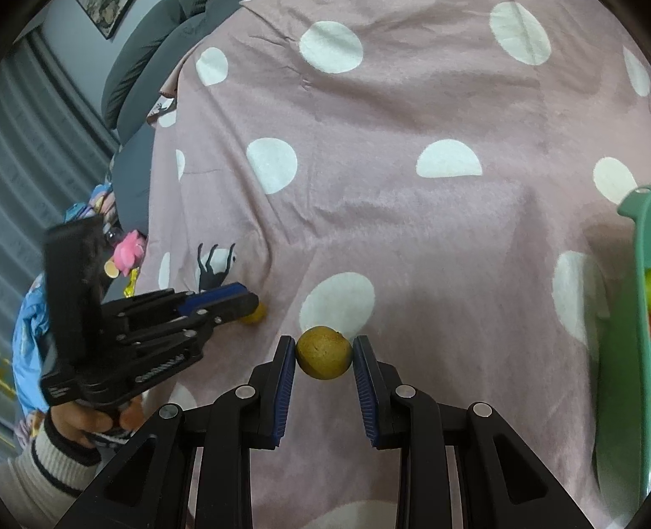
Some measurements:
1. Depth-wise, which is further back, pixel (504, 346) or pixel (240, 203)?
Pixel (240, 203).
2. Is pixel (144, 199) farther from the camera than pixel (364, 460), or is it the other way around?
Pixel (144, 199).
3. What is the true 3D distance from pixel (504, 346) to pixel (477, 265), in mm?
Approx. 66 mm.
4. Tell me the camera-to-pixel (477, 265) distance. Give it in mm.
Approx. 165 mm.
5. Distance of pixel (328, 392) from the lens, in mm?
Approx. 165 mm.
